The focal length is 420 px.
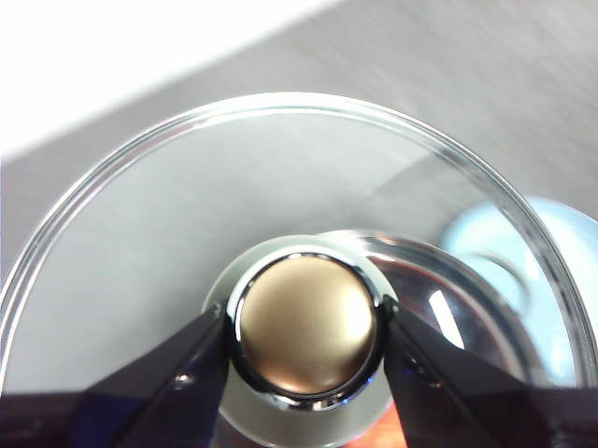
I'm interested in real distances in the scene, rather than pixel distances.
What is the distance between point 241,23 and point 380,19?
23.0 cm

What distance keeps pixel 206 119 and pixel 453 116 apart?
1.591 ft

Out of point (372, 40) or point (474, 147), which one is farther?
point (372, 40)

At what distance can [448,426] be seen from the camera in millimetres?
83

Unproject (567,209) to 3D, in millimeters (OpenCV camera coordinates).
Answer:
(293, -17, 478)

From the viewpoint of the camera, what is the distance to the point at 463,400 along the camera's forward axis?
0.076 meters

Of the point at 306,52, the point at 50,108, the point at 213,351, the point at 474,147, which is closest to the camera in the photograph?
the point at 213,351

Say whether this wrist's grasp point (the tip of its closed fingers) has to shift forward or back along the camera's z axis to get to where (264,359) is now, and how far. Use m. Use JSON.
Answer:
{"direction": "back", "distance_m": 0.024}

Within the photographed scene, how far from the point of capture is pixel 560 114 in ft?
1.877

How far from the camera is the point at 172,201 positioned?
505 mm

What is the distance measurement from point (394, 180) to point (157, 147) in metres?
0.434

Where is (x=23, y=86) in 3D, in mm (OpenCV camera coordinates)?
(-369, -181, 556)

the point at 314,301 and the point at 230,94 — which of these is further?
the point at 230,94

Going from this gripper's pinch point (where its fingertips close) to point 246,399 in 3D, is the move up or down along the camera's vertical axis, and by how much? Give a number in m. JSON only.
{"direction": "down", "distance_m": 0.023}

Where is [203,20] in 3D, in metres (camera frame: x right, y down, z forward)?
(-0.154, -0.307, 0.639)

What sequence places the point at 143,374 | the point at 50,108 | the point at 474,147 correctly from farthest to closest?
the point at 50,108 > the point at 474,147 > the point at 143,374

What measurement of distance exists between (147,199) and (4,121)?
0.248 metres

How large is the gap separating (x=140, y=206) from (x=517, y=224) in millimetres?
443

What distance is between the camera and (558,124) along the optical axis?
563mm

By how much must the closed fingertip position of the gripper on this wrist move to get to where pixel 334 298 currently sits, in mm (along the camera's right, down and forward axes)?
(8, -7, -19)

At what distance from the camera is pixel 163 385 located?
0.081 m

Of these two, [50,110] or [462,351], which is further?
[50,110]

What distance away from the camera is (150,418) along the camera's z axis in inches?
2.99

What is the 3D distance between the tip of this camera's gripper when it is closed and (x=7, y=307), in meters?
0.107

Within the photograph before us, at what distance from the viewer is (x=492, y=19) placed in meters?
0.682

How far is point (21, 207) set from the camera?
0.575 metres

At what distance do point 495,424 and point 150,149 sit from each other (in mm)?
156
